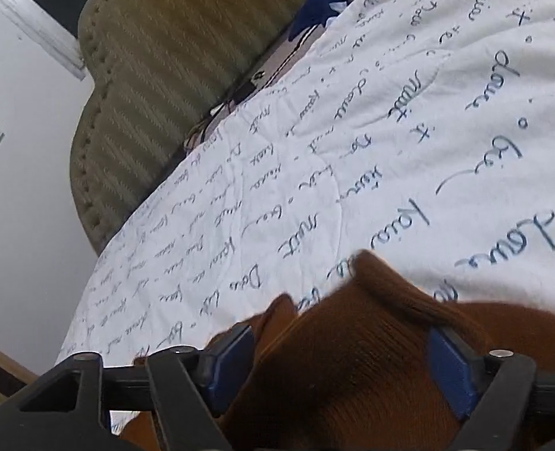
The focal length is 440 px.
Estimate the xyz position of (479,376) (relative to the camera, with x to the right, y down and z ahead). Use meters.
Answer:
(0.044, 0.034, 0.086)

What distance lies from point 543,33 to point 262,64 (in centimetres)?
122.1

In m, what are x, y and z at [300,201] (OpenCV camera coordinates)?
(0.019, -0.020, 0.365)

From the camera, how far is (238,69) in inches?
52.98

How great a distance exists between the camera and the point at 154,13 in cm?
121.5

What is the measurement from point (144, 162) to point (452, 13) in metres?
1.087

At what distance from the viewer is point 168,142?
129.5 centimetres

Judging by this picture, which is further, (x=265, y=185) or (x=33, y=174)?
(x=33, y=174)

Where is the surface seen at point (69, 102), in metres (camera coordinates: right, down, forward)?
(-0.641, -0.368, 1.209)

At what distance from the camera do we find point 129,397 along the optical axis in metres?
0.092

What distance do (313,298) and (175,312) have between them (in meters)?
0.197

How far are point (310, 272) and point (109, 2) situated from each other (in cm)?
124.9

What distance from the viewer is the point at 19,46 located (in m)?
1.127

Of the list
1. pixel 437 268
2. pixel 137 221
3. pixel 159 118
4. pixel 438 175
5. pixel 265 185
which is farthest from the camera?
pixel 159 118

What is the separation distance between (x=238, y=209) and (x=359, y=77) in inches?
7.15

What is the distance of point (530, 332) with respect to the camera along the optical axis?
0.133 metres

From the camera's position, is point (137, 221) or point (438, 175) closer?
point (438, 175)

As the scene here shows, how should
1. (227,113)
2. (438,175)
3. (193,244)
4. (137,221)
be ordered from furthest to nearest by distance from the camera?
(227,113) > (137,221) > (193,244) > (438,175)

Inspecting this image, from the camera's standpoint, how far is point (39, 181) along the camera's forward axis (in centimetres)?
120.0

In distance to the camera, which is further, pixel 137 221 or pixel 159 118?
pixel 159 118

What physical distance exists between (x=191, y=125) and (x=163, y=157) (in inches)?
5.08

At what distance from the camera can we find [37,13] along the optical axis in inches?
45.21

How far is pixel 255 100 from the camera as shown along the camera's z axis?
0.576 meters
